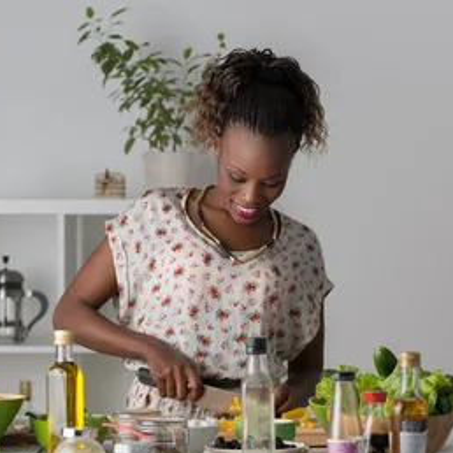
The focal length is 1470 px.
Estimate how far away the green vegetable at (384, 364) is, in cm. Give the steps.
Edge pixels: (384, 346), (384, 379)
Physical size: about 5.3 cm
Size in the image = 379 - 346 = 33 px
Distance from the camera = focal length * physical size / size in the image = 1470 * 5.3 / 33 = 236.1 cm
